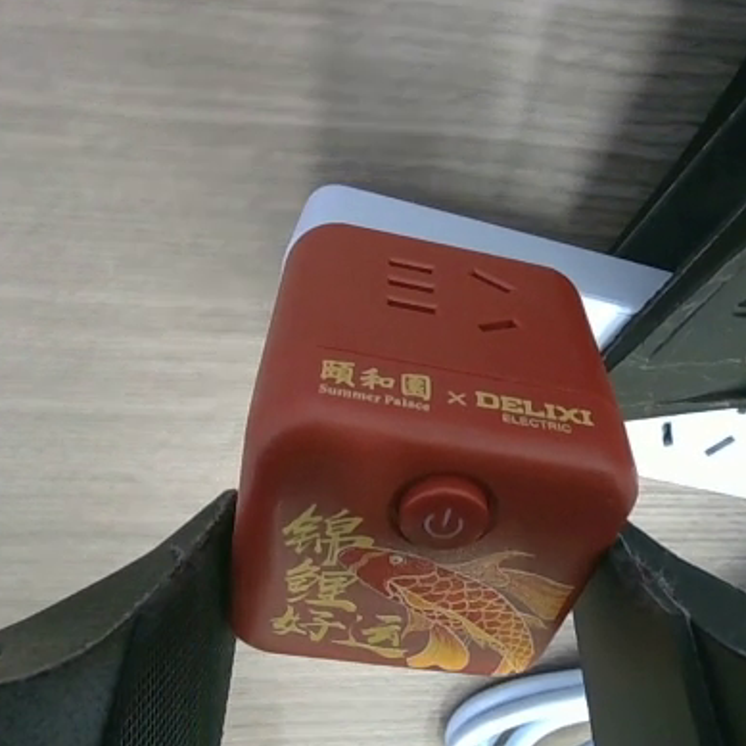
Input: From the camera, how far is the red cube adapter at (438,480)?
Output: About 0.102 m
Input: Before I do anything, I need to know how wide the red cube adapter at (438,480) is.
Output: About 0.055 m
